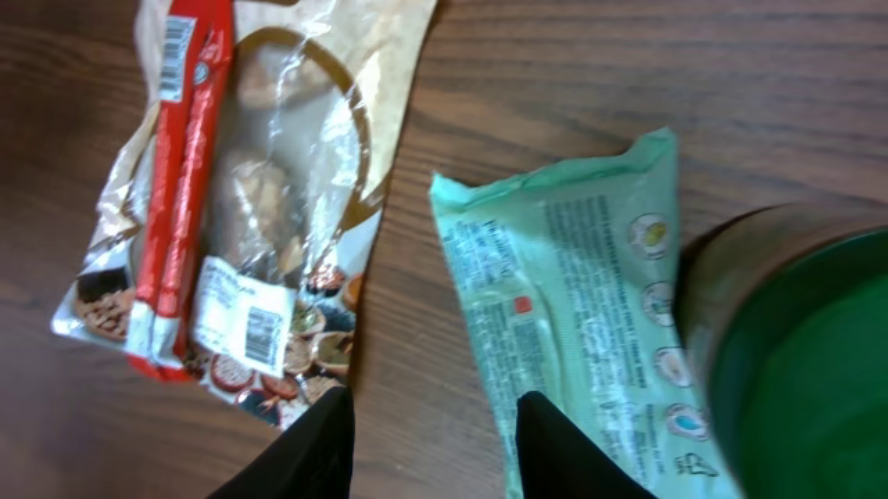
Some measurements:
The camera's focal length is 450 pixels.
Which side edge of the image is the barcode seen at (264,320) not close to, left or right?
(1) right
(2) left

1

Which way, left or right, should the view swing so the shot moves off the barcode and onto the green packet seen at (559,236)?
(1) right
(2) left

1

